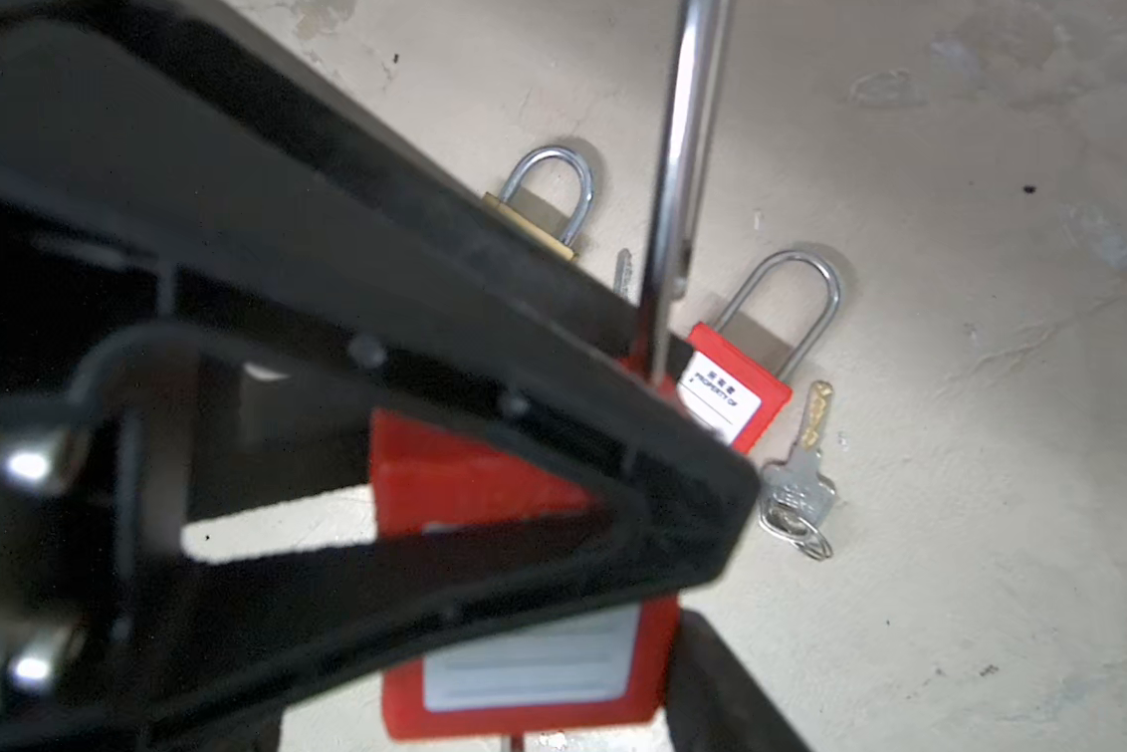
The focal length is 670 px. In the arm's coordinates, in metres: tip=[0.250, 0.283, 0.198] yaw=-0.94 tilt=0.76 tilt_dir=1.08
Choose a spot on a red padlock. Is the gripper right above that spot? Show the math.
Red padlock: at (734, 394)
Spot straight below the gripper: (467, 661)
Offset right in the image ≈ 0.034 m
Offset up in the image ≈ 0.040 m
Image right, in the arm's axes = (cos(yaw), sin(yaw)) = (cos(-0.94), sin(-0.94)) = (0.590, -0.808)
Image up, in the arm's axes = (-sin(yaw), cos(yaw)) = (0.808, 0.590)
Move = offset right × image right + offset up × image up = 0.034 × (0.590, -0.808) + 0.040 × (0.808, 0.590) = (0.052, -0.004) m
New position = tip + move = (0.250, 0.283) + (0.052, -0.004) = (0.302, 0.279) m
Length of the move = √(0.052² + (-0.004)²) = 0.052 m
Lined up (within 0.02 m)? 0.052 ≥ 0.02, so no
